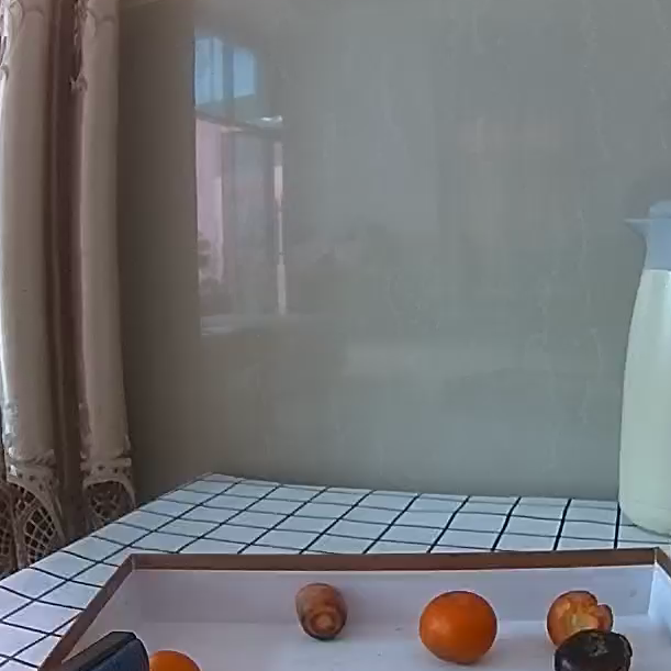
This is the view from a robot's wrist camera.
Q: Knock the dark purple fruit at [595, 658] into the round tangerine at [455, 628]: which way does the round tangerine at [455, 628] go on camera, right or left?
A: left
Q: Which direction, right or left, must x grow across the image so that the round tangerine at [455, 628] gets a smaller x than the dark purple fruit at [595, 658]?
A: right
